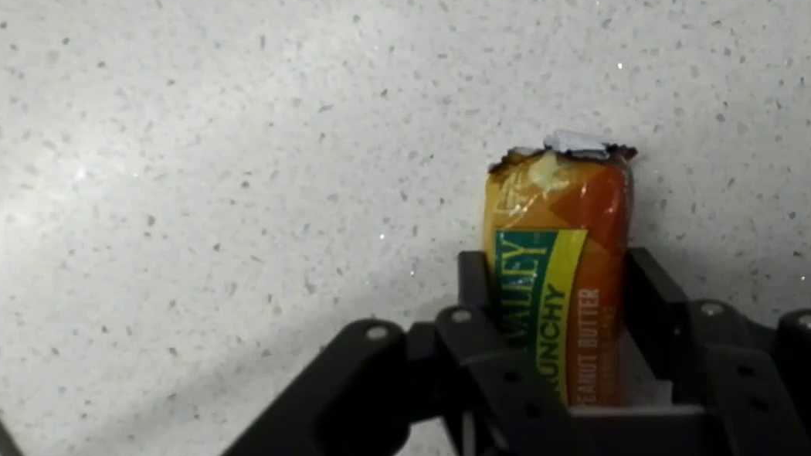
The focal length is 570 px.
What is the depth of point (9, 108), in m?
0.173
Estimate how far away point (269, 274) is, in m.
0.179
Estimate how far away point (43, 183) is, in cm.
17.5
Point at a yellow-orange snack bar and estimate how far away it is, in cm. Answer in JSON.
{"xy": [560, 207], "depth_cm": 15.1}
